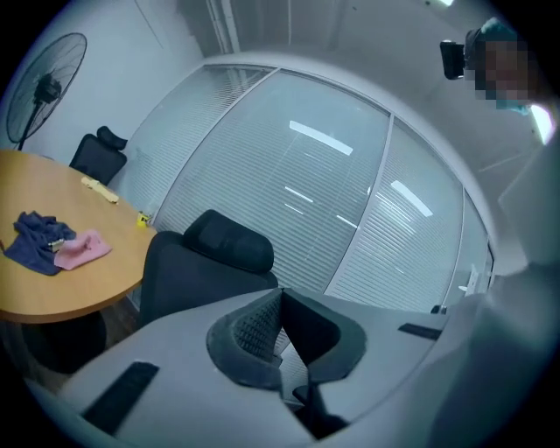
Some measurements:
Estimate the distance that separates pixel x=370, y=221 and pixel x=275, y=282.
1. 34.0 cm 2. 58.2 cm
2.
Kindly provide the distance between pixel x=363, y=137 and pixel x=198, y=141.
1. 109.4 cm 2. 162.6 cm
1.
Could you tell me how far apart pixel x=307, y=123 and pixel x=271, y=205 really are?
1. 58.8 cm 2. 30.3 cm
1.
Which one is closer to the lens, pixel x=275, y=282 or pixel x=198, y=141, in this image?
1. pixel x=198, y=141 2. pixel x=275, y=282
2.
